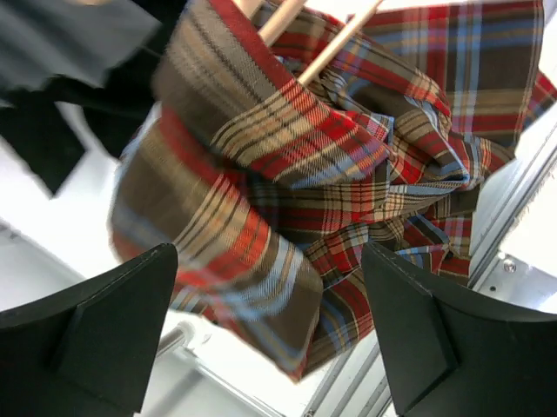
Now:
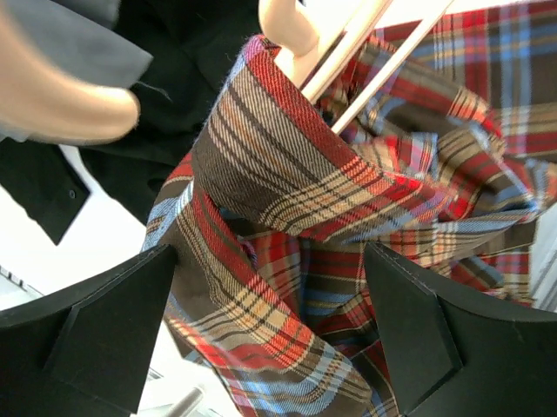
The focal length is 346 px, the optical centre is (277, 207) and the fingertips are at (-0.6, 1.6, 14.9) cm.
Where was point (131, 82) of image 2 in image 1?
[137, 46]
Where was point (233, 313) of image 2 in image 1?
[201, 220]
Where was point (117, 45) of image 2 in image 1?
[132, 10]
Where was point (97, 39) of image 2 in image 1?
[113, 3]
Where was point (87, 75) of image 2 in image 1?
[103, 37]
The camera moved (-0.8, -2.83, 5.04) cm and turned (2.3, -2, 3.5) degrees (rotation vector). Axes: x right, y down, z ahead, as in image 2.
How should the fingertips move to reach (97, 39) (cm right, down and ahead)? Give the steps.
In image 1: (113, 3)
Lens distortion: small
Without the rotation = (113, 3) rotated by (-2.3, 2, -3.5) degrees = (120, 34)
Parallax in x = 120 - 97 = 23 px
Pixels from centre = 120 - 277 = -157 px
Depth = (focal length * move right - pixels from centre * move ahead) / parallax = (346 * (-0.8) - (-157) * 5.04) / 23 = (-276.8 - (-791.28)) / 23 = 514.48 / 23 = 22.4 cm
Right of the camera = (x - centre x) * depth / focal length = (97 - 277) * 22.4 / 346 = -11.7 cm
Down from the camera = (y - centre y) * depth / focal length = (39 - 207) * 22.4 / 346 = -10.9 cm
Offset = (right, down, depth) - fingertips = (-11.7, -10.9, 22.4) - (-0.6, 1.6, 14.9) = (-11.1, -12.5, 7.5) cm
Between the fingers? no
